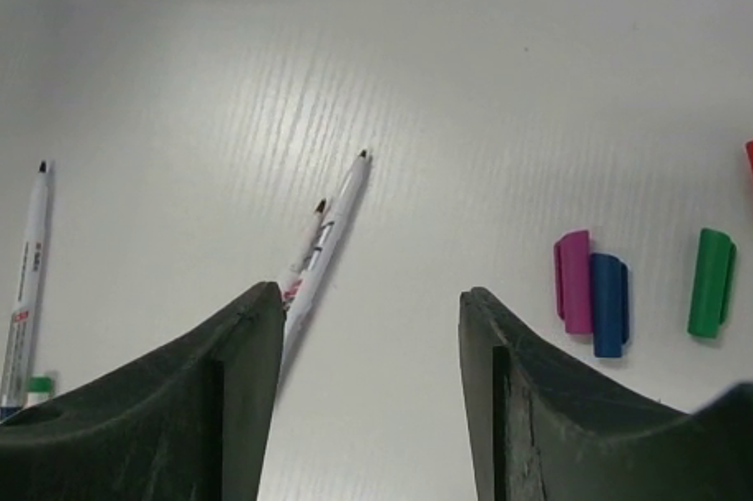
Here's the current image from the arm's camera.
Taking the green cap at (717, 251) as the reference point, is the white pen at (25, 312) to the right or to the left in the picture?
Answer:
left
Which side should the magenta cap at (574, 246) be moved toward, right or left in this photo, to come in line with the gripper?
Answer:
left
